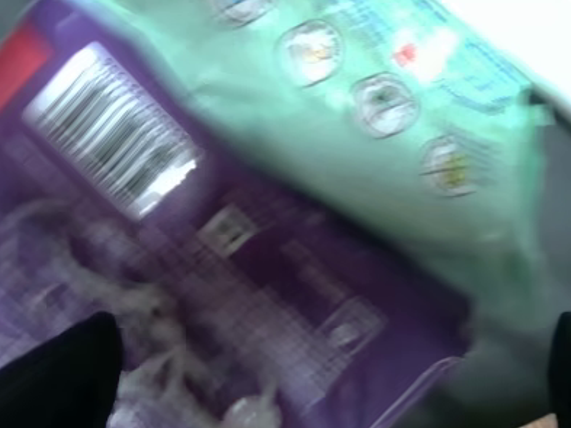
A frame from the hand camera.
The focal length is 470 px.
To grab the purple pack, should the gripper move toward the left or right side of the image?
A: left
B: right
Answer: A
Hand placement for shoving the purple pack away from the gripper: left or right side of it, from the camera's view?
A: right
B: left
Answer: A
